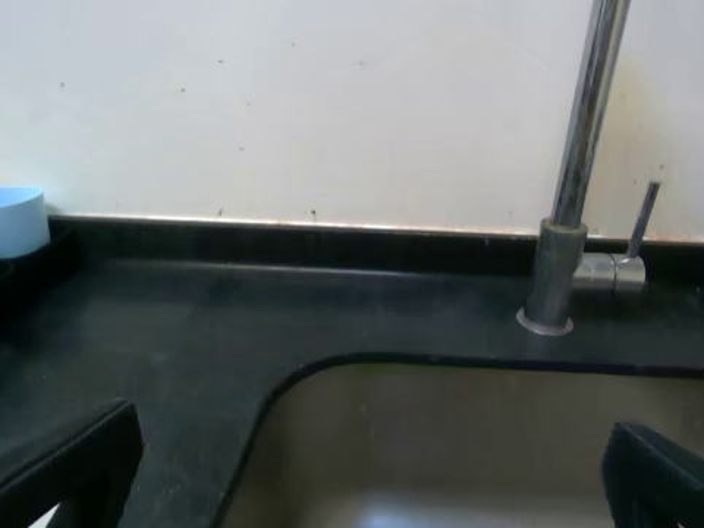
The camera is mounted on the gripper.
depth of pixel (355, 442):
15.8 inches.
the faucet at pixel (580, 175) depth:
14.4 inches.
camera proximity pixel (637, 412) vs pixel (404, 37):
Pixel (637, 412).
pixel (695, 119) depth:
17.1 inches.
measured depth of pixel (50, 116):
20.1 inches.
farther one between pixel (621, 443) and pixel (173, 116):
Pixel (173, 116).
